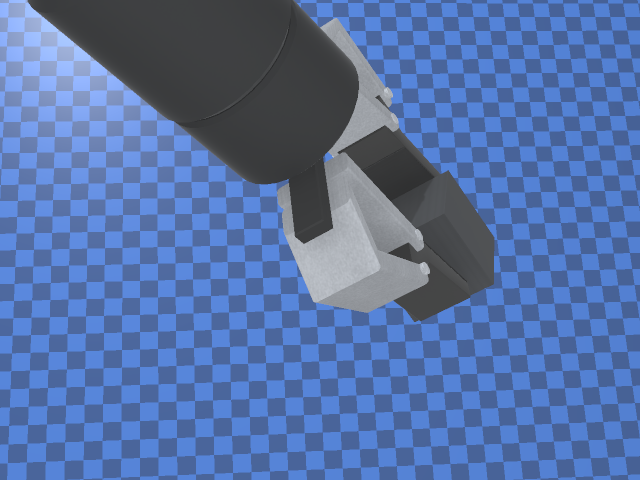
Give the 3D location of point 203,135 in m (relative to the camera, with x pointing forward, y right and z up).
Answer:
(0.352, -0.037, 0.033)

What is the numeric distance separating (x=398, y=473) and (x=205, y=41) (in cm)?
35.5

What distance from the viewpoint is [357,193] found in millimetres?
370

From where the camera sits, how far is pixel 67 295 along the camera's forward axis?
627 mm

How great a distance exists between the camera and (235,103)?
33.9 centimetres

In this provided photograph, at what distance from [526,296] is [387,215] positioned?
0.293 metres

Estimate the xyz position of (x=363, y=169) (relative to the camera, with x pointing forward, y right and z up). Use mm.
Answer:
(441, 17, 28)

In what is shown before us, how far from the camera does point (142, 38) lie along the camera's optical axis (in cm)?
31.2

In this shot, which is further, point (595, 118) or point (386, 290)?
point (595, 118)

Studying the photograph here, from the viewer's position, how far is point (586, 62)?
70.5cm

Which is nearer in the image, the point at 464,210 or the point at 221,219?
the point at 464,210

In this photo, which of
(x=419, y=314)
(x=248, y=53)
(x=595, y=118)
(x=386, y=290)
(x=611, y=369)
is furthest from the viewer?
(x=595, y=118)

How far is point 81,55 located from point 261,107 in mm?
366

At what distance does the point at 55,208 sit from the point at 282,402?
0.572 feet

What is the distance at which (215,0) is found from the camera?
31.5 cm

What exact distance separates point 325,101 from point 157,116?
0.332m

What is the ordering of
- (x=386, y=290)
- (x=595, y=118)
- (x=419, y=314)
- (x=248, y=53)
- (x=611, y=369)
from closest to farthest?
(x=248, y=53)
(x=386, y=290)
(x=419, y=314)
(x=611, y=369)
(x=595, y=118)

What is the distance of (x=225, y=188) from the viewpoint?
2.152 feet

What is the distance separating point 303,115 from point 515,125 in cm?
36.2

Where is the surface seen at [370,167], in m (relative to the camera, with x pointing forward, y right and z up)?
(0.439, 0.020, 0.029)

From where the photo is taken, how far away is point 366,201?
0.372 m

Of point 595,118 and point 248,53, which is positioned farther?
point 595,118

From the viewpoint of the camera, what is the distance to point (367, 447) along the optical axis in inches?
24.17
